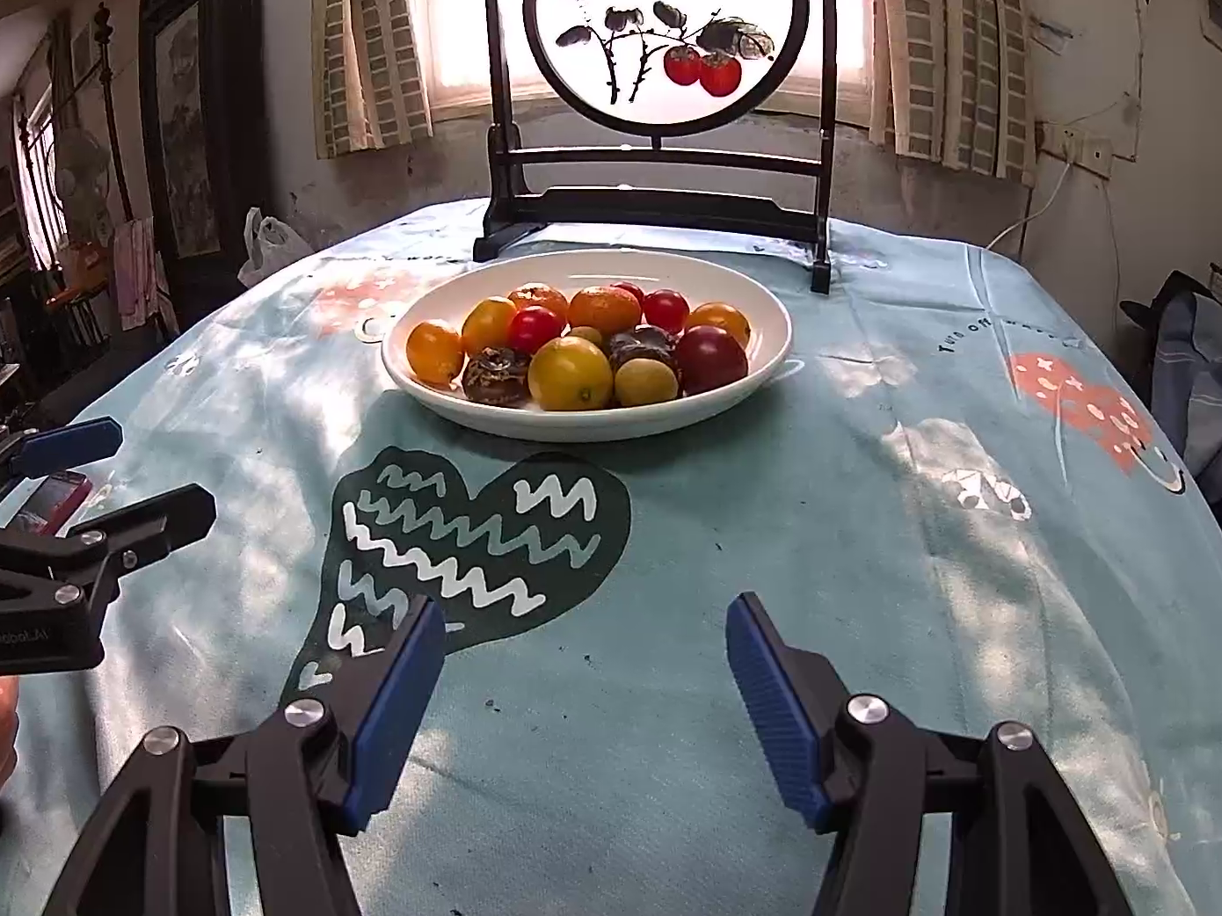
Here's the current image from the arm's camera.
- width (the yellow fruit seen at x=569, y=374): 3.8 centimeters.
- range to the yellow fruit seen at x=569, y=374: 23.2 centimeters.
- far object the small red tomato seen at x=534, y=327 vs the white oval plate seen at x=569, y=272: The white oval plate.
